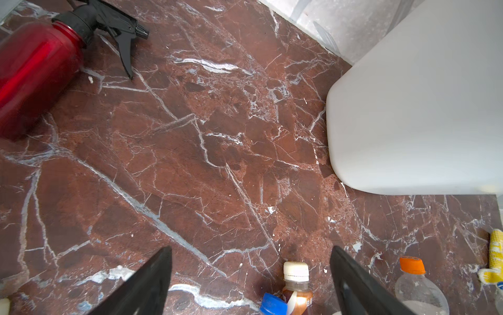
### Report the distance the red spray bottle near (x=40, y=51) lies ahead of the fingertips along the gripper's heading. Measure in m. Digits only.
0.14

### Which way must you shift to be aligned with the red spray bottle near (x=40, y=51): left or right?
left

